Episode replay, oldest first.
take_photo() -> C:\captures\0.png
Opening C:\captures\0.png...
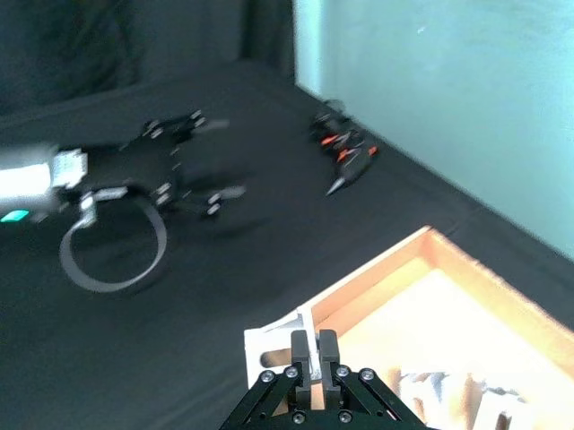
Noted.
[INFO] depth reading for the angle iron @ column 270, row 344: 17.0 centimeters.
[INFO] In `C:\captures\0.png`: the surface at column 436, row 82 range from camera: 73.6 centimeters.
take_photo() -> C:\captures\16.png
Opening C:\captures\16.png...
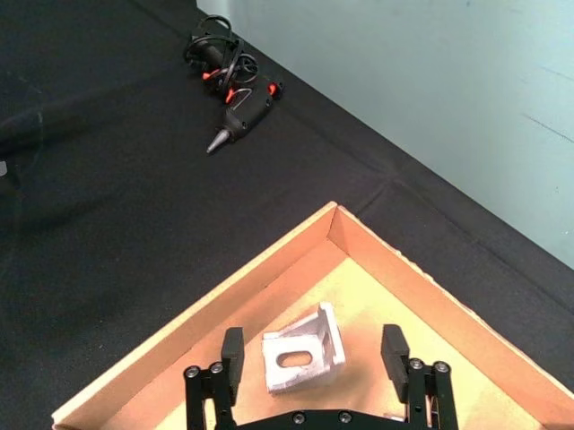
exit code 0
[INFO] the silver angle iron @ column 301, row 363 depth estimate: 22.4 centimeters.
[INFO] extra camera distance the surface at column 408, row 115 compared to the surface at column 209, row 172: 33.8 centimeters.
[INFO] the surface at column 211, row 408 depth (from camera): 20.4 centimeters.
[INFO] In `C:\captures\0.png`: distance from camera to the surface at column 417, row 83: 77.7 centimeters.
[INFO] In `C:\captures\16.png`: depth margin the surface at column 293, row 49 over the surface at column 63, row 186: 50.0 centimeters.
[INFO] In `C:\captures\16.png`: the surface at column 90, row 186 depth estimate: 28.8 centimeters.
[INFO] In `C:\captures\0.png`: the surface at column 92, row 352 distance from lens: 30.3 centimeters.
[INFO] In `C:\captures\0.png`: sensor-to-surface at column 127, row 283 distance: 31.1 centimeters.
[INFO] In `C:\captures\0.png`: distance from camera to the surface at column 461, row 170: 77.1 centimeters.
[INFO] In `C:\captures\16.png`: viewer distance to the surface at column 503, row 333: 25.3 centimeters.
